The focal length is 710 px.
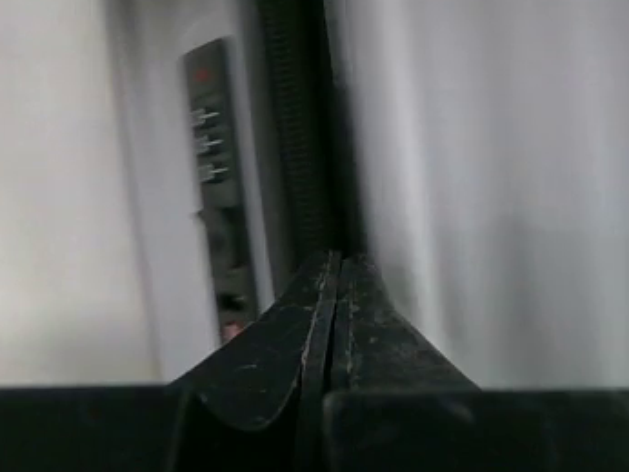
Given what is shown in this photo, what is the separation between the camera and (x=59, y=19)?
23.4 cm

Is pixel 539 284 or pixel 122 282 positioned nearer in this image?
pixel 539 284

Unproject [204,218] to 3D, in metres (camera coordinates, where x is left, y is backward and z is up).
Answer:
(0.026, -0.174, 0.004)

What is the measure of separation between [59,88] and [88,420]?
219mm

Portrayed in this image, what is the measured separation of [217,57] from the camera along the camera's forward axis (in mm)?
160

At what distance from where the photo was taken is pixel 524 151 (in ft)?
0.41

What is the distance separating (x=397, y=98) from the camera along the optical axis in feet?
0.45

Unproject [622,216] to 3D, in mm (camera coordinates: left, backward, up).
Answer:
(-53, -118, 3)

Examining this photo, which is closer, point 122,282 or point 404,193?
point 404,193

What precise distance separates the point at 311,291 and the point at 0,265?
0.462ft

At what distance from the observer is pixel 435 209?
0.449 ft

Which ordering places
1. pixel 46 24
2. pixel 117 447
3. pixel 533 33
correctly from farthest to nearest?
pixel 46 24, pixel 533 33, pixel 117 447

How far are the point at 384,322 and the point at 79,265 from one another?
16.0cm

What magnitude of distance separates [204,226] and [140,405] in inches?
5.50

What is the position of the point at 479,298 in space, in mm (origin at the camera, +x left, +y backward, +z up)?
(-31, -135, -12)

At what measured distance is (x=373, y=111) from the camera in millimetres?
141

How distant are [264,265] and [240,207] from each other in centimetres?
1.5

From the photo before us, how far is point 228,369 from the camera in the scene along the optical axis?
8.8 centimetres

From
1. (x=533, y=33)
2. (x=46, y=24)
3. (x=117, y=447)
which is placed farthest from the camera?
(x=46, y=24)

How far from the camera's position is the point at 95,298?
241 millimetres

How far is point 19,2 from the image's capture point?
0.743 feet

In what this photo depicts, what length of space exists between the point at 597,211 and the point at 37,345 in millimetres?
178

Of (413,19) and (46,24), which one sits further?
(46,24)
